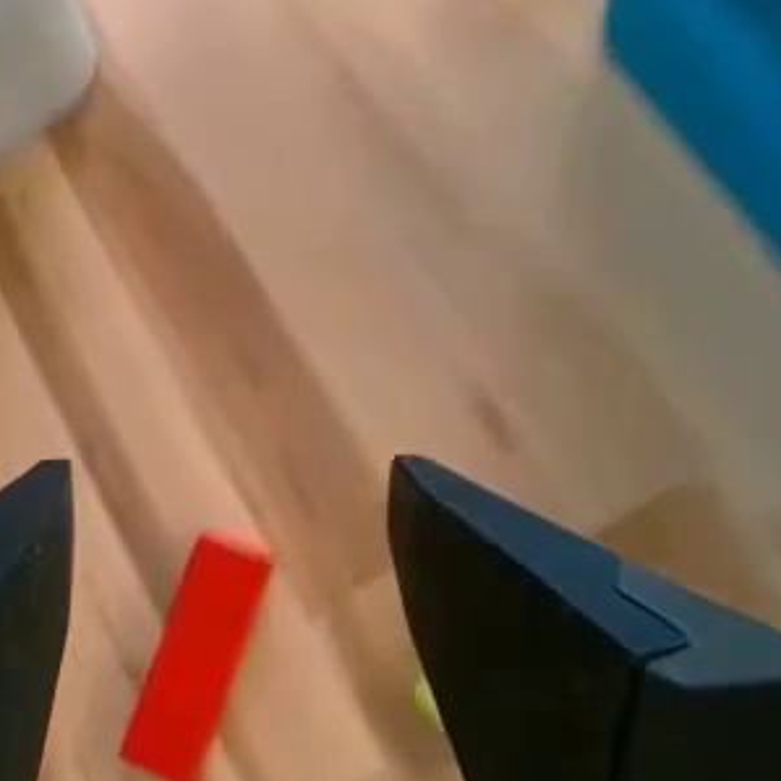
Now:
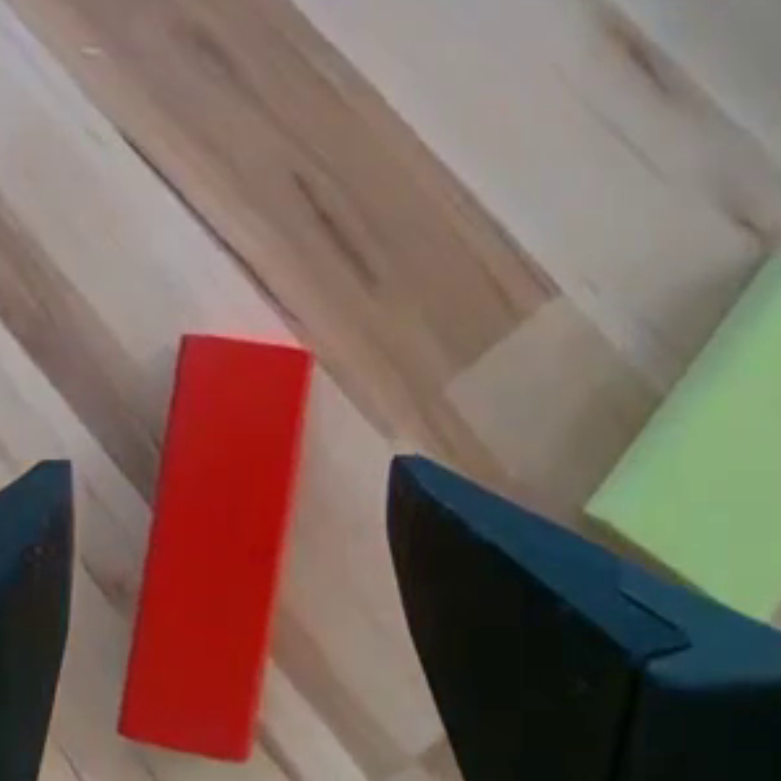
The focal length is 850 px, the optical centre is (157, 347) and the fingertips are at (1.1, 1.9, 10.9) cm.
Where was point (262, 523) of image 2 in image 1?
[223, 649]
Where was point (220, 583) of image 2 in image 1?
[193, 678]
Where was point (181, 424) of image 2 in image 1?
[189, 582]
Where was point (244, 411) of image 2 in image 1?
[225, 583]
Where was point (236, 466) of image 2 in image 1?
[215, 613]
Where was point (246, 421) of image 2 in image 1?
[225, 589]
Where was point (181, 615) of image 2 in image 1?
[168, 691]
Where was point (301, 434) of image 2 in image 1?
[259, 604]
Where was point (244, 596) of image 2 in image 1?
[210, 687]
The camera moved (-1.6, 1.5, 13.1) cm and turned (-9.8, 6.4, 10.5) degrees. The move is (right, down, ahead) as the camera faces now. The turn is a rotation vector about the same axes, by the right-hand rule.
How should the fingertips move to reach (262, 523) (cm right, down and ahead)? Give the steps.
In image 1: (223, 649)
Lens distortion: small
Without the rotation = (223, 649) rotated by (9.8, -6.4, -10.5) degrees = (166, 485)
Disparity in x = 166 - 262 = -96 px
Pixels from centre = 166 - 157 = 9 px
Depth = (focal length × move right - pixels from centre × move ahead) / disparity = (850 × (-1.6) - 9 × 13.1) / (-96) = (-1360 - 117.9) / (-96) = -1477.9 / (-96) = 15.4 cm
Right of the camera = (x - centre x) × depth / focal length = (262 - 157) × 15.4 / 850 = 1.9 cm
Down from the camera = (y - centre y) × depth / focal length = (523 - 347) × 15.4 / 850 = 3.2 cm
Offset = (right, down, depth) - fingertips = (1.9, 3.2, 15.4) - (1.1, 1.9, 10.9) = (0.8, 1.3, 4.5) cm
Between the fingers? no
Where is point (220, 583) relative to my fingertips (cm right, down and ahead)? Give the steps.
In image 1: (193, 678)
Lens distortion: small
Without the rotation = (193, 678) rotated by (9.8, -6.4, -10.5) degrees = (143, 517)
Disparity in x = 143 - 220 = -77 px
Pixels from centre = 143 - 157 = -14 px
Depth = (focal length × move right - pixels from centre × move ahead) / disparity = (850 × (-1.6) - (-14) × 13.1) / (-77) = (-1360 - (-183.4)) / (-77) = -1176.6 / (-77) = 15.3 cm
Right of the camera = (x - centre x) × depth / focal length = (220 - 157) × 15.3 / 850 = 1.1 cm
Down from the camera = (y - centre y) × depth / focal length = (583 - 347) × 15.3 / 850 = 4.2 cm
Offset = (right, down, depth) - fingertips = (1.1, 4.2, 15.3) - (1.1, 1.9, 10.9) = (0.0, 2.3, 4.4) cm
Between the fingers? no
